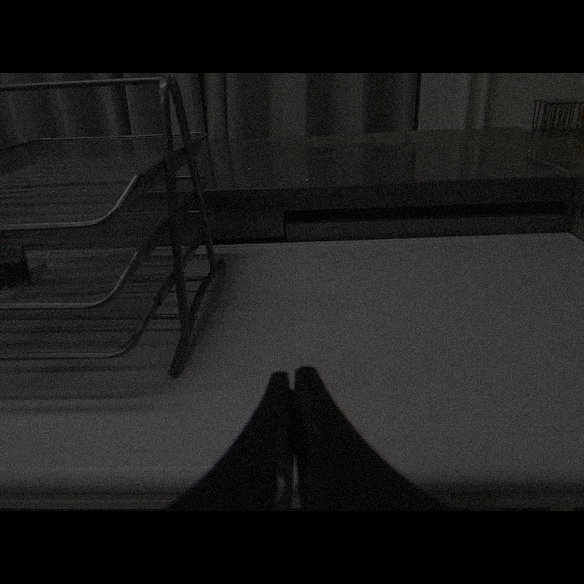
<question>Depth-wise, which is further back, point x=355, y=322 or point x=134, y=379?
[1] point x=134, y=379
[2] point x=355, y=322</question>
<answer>[2] point x=355, y=322</answer>
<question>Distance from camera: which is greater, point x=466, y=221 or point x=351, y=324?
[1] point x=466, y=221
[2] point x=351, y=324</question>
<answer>[1] point x=466, y=221</answer>
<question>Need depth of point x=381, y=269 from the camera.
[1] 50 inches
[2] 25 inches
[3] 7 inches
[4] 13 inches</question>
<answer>[2] 25 inches</answer>
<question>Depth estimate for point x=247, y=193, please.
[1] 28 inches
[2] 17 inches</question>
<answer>[1] 28 inches</answer>
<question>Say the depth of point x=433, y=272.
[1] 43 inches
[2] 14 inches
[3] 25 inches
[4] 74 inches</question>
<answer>[3] 25 inches</answer>
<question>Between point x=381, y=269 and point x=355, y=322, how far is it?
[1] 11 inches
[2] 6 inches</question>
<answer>[2] 6 inches</answer>
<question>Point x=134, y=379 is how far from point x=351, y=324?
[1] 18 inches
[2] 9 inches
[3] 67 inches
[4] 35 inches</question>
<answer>[2] 9 inches</answer>
